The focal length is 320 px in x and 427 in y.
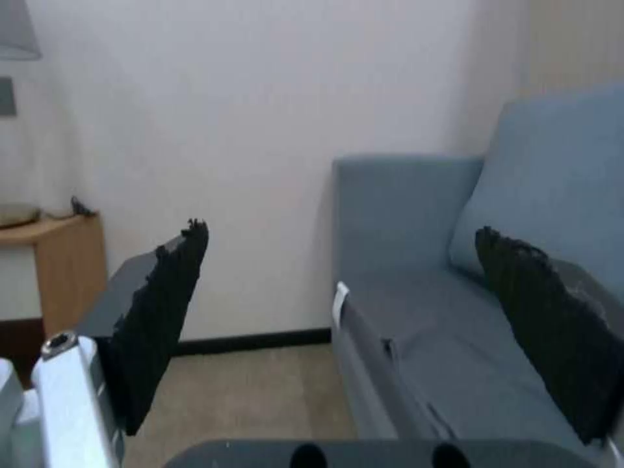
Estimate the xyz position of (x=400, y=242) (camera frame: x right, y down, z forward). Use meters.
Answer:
(0.302, 0.018, 1.105)

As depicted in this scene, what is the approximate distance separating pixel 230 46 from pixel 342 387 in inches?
37.42

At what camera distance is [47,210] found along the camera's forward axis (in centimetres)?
109.6

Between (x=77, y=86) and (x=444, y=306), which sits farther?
(x=77, y=86)

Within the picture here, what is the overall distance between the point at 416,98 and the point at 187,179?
2.941 ft

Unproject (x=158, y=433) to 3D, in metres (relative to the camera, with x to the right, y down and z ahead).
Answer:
(-0.443, 0.426, 0.907)

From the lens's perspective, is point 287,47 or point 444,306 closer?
point 444,306

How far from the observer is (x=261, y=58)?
3.709 ft

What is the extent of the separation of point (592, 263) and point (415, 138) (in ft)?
2.353

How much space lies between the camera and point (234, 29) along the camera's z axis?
1.104 m

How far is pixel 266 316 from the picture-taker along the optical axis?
1267 mm

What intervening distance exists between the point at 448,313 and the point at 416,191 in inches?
16.94

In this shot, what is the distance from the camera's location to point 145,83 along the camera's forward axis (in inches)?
42.91

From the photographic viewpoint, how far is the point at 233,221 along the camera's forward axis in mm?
1198

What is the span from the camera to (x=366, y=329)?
0.709 metres

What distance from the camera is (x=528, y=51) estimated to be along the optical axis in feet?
4.042

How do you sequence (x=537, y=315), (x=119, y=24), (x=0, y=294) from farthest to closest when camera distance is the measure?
1. (x=119, y=24)
2. (x=0, y=294)
3. (x=537, y=315)

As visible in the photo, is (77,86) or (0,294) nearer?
(0,294)

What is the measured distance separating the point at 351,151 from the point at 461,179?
40.0 centimetres

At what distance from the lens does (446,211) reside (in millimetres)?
1112

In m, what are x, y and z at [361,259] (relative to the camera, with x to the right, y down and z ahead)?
(0.166, 0.062, 1.101)

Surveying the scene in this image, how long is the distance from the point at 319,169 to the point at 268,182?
19.9 cm

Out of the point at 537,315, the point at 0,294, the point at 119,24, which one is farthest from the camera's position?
the point at 119,24
